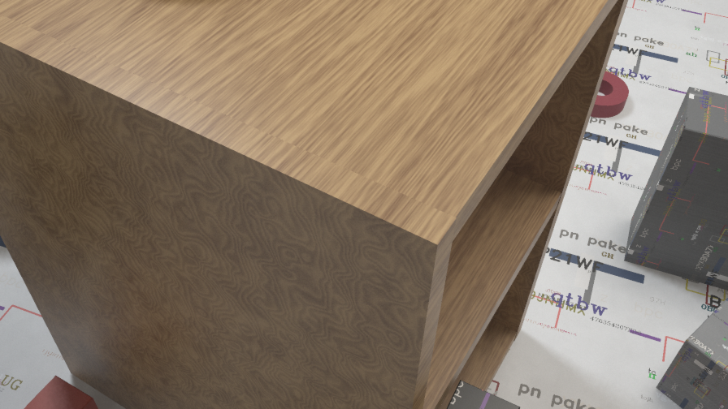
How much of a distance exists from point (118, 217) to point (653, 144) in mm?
664

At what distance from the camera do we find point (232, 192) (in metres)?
0.32

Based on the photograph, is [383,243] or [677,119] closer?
[383,243]

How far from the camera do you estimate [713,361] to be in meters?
0.58

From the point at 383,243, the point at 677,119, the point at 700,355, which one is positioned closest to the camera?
the point at 383,243

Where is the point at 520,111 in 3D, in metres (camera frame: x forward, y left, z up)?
(0.315, -0.066, 0.039)

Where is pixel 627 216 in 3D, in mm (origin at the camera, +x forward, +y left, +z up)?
(786, -275, -12)

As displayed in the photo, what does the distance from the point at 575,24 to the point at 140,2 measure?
0.687 ft

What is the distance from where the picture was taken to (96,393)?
24.91 inches

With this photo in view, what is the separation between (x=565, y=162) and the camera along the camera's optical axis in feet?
1.69

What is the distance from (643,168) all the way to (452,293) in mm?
453

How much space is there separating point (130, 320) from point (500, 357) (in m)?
0.32

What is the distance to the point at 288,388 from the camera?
416 mm

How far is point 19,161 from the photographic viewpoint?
412 mm

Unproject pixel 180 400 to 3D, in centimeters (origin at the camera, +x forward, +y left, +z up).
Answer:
(53.2, 13.0, -13.9)

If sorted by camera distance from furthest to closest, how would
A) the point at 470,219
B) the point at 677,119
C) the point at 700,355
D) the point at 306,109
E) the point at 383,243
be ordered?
1. the point at 677,119
2. the point at 700,355
3. the point at 470,219
4. the point at 306,109
5. the point at 383,243

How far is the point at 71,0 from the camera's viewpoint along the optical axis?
0.36 metres

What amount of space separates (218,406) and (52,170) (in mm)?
195

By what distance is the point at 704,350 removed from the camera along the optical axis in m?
0.59

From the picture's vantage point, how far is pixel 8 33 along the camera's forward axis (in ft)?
1.12

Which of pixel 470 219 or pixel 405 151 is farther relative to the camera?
pixel 470 219

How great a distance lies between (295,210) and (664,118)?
0.72m
